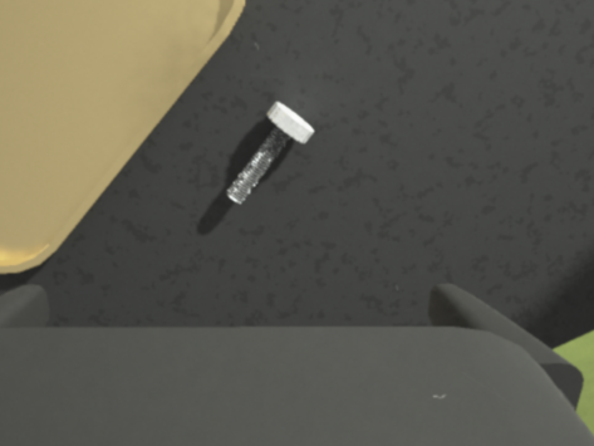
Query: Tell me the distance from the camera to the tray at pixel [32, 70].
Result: 24.3 cm
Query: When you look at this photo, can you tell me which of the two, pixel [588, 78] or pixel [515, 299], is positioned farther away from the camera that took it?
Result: pixel [515, 299]
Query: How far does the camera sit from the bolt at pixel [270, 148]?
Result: 25.5 cm
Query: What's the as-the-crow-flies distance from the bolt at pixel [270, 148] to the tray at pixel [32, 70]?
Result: 12.3 cm
